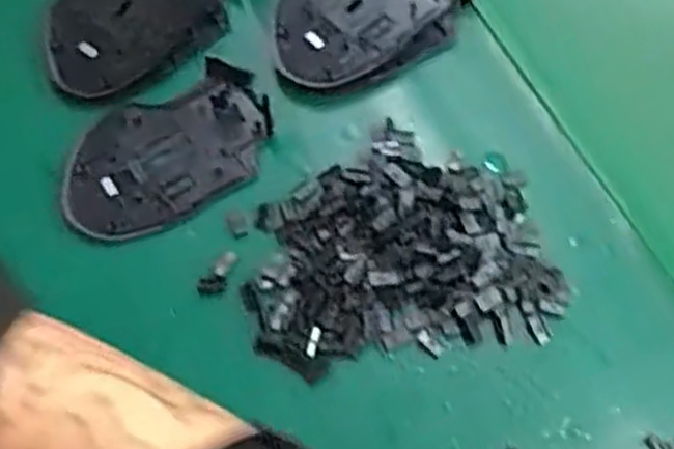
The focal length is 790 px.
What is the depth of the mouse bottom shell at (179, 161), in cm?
42.2
